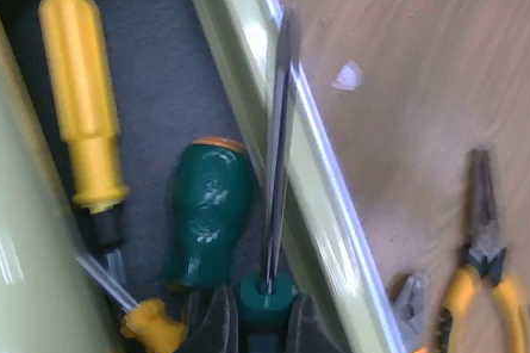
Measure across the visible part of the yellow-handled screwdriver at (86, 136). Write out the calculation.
True size ≈ 2.1 cm
Endpoints: (64, 141), (118, 131)
Size in the image = sqrt((118 - 64)^2 + (141 - 131)^2) = 55 px
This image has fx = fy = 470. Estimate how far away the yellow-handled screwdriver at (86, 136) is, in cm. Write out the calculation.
Depth = focal length * true size / size in the image = 470 * 2.1 / 55 = 17.9 cm
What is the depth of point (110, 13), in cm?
20.2
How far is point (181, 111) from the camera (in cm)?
20.7
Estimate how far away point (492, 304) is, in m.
0.315
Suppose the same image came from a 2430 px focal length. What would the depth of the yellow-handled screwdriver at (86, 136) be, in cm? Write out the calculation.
Depth = focal length * true size / size in the image = 2430 * 2.1 / 55 = 92.8 cm
